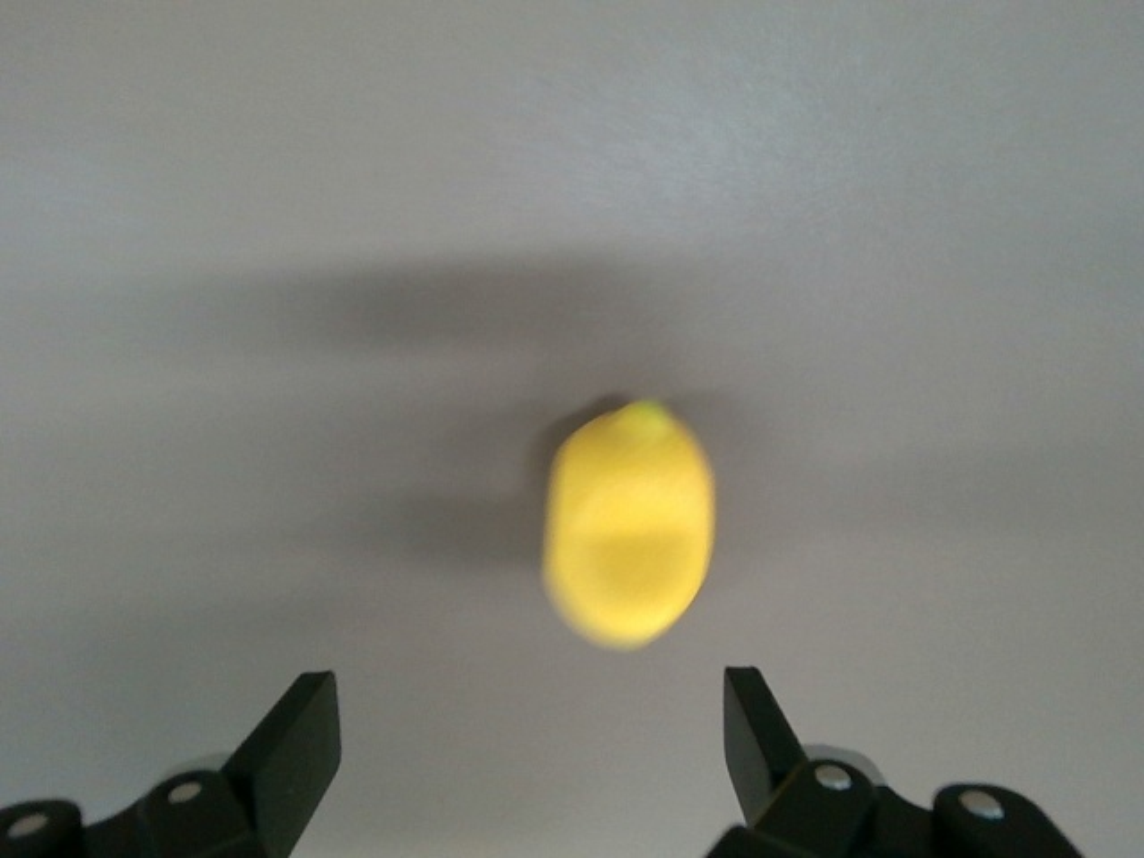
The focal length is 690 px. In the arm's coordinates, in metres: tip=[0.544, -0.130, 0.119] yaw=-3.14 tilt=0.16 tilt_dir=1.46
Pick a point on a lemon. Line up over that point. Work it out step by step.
Lemon: pixel (628, 524)
Where the gripper would land: (547, 536)
Gap right in the picture ≈ 0.028 m
Gap up in the picture ≈ 0.009 m
Picture right, in the arm's axes = (cos(yaw), sin(yaw)) = (cos(-3.14), sin(-3.14)) = (-1.000, -0.002)
Picture up, in the arm's axes = (-sin(yaw), cos(yaw)) = (0.002, -1.000)
Move = gap right · picture right + gap up · picture up = 0.028 · (-1.000, -0.002) + 0.009 · (0.002, -1.000) = (-0.028, -0.009) m
New position = tip + move = (0.544, -0.130) + (-0.028, -0.009) = (0.516, -0.139) m
Distance to move = √((-0.028)² + (-0.009)²) = 0.029 m
Lined up to begin with (within 0.02 m)? 0.029 ≥ 0.02, so no
